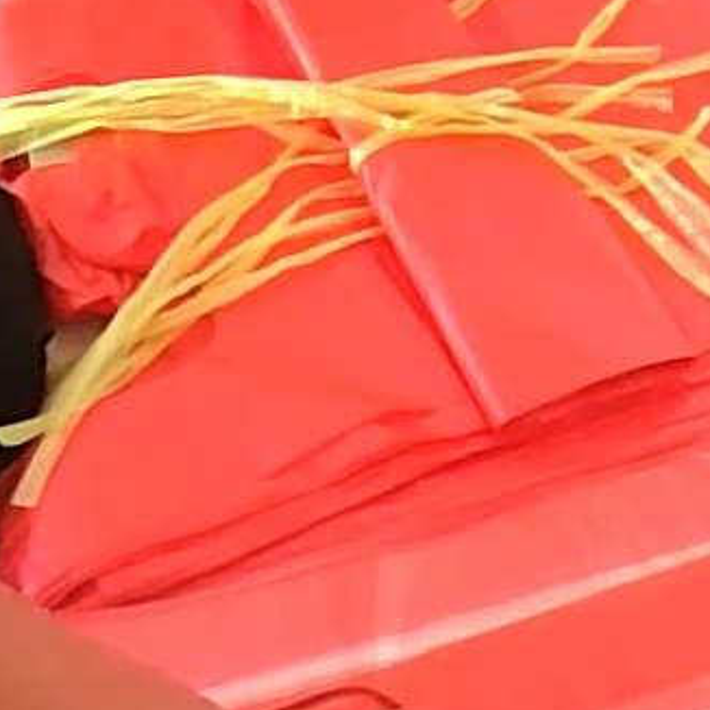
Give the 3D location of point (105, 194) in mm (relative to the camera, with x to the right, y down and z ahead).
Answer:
(-125, -81, 614)

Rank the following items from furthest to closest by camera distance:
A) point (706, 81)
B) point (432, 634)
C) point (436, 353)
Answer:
point (706, 81) → point (436, 353) → point (432, 634)

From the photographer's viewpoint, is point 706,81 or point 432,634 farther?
point 706,81

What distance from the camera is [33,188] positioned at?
64.7 centimetres

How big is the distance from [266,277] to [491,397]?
0.124 metres

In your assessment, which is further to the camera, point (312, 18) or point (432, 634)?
point (312, 18)

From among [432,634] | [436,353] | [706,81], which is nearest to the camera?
[432,634]

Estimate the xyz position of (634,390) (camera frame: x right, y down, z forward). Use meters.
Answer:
(0.135, 0.017, 0.585)

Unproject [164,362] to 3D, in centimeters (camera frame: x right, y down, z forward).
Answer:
(-8.8, 0.2, 57.5)

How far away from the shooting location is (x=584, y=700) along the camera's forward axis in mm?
498

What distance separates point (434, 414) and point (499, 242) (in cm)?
10.1

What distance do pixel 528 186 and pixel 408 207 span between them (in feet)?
0.217

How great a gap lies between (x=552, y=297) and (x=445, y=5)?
0.768ft

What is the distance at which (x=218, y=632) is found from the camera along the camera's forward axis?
498 millimetres

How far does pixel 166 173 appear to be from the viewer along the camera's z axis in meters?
0.626

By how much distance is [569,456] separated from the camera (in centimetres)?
57.6

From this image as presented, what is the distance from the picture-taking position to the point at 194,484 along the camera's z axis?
1.775 feet

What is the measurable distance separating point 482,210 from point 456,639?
22.1cm

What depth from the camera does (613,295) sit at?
1.980 feet

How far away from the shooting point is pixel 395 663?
49.9 cm

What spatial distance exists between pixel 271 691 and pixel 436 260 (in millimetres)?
223

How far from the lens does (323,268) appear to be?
604 mm

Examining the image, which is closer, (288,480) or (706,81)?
(288,480)
